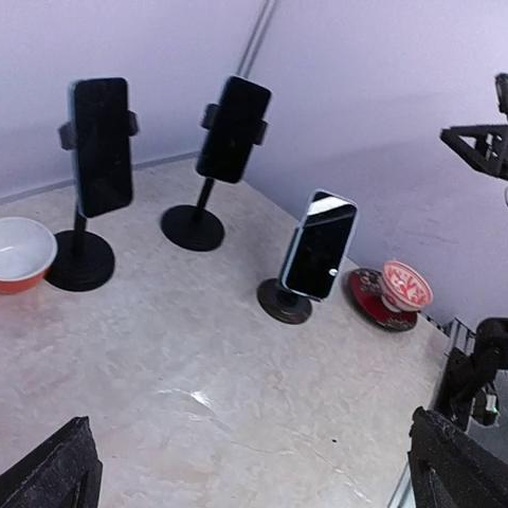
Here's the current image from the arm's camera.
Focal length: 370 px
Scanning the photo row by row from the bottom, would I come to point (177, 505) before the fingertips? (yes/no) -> Yes
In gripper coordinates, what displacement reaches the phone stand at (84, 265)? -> Left: 22.2 centimetres / down: 13.3 centimetres / forward: 35.7 centimetres
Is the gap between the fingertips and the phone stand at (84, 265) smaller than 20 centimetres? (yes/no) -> No
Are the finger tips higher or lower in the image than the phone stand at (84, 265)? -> Lower
